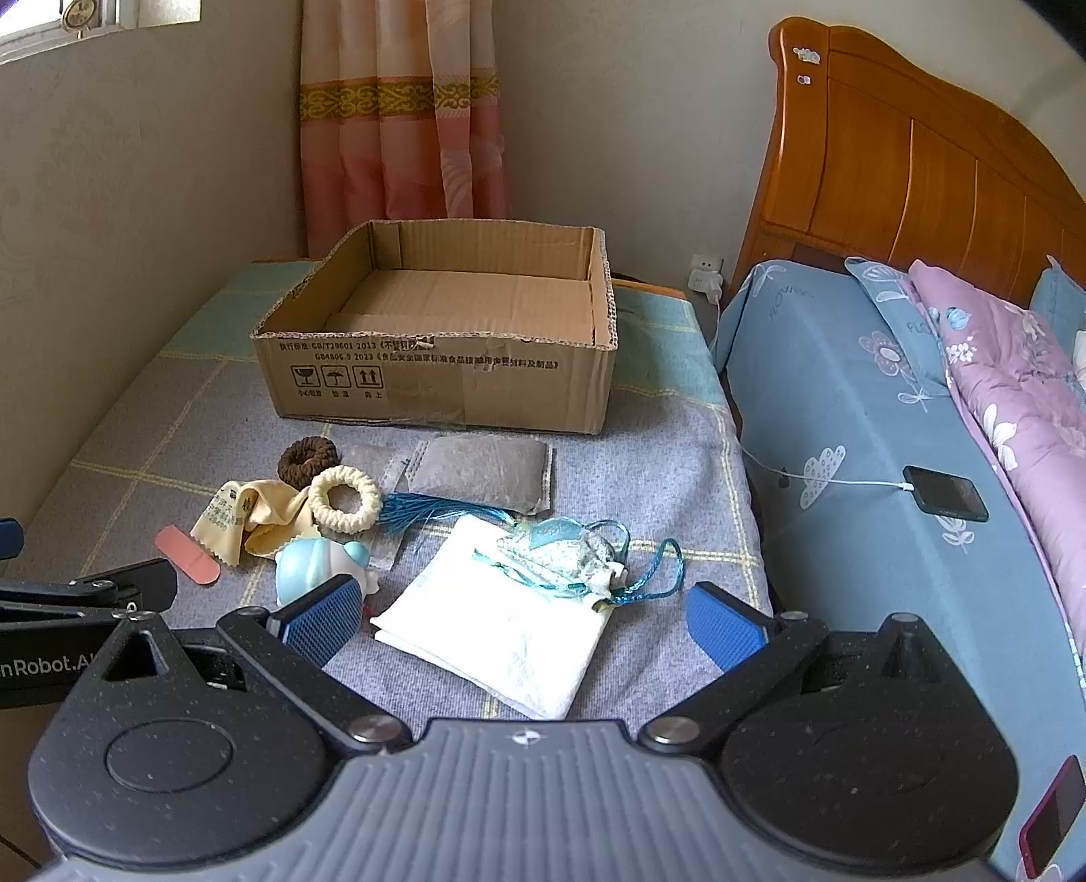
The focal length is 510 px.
Q1. Would a gripper nudging the wooden headboard at column 888, row 163 straight to the image's vertical midline push it right or left?
A1. left

Q2. Would rotating the camera to the left push the wooden headboard at column 888, row 163 further from the centre of view?
A2. yes

